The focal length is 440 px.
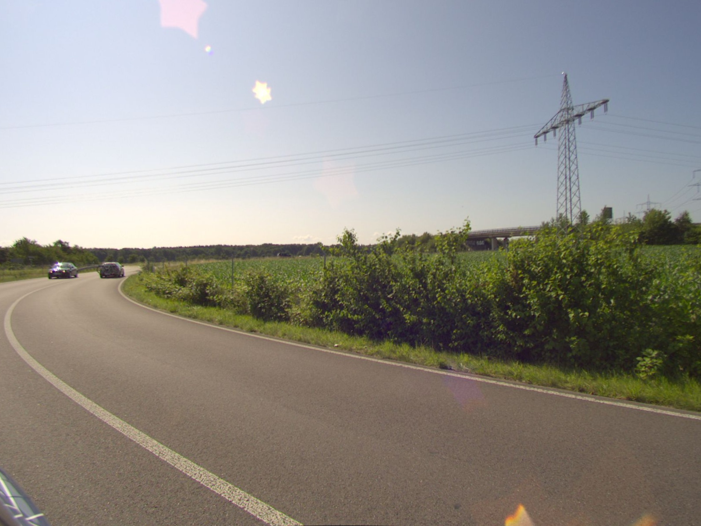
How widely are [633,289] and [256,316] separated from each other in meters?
9.58

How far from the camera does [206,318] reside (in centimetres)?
1321

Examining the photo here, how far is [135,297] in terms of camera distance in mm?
20642

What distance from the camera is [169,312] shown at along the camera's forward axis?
15.3m

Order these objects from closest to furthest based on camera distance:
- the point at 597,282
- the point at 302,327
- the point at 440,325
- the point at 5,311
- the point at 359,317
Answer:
the point at 597,282 → the point at 440,325 → the point at 359,317 → the point at 302,327 → the point at 5,311

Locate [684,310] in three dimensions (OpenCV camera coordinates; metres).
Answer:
(4.69, 0.64, 6.20)

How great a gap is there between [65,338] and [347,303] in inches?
250

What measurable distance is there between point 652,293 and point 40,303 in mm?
20559

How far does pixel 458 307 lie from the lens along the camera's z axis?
8.24m

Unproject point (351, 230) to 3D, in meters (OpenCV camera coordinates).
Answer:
(0.02, -0.75, 10.36)

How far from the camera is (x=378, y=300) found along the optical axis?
368 inches

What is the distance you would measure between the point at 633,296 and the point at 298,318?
7.41m

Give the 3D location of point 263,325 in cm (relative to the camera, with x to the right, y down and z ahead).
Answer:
(-235, 162, 1174)

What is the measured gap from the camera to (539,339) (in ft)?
23.7

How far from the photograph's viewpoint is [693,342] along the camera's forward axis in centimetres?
591

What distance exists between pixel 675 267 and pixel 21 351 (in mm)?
11041

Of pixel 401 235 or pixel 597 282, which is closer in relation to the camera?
pixel 597 282

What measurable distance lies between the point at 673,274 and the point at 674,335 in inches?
34.0

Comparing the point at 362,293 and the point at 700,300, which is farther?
the point at 362,293

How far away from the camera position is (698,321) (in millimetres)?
6058

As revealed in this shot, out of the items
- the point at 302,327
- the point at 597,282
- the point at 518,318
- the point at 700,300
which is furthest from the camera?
the point at 302,327

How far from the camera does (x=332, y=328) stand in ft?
34.6

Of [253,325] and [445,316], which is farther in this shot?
[253,325]
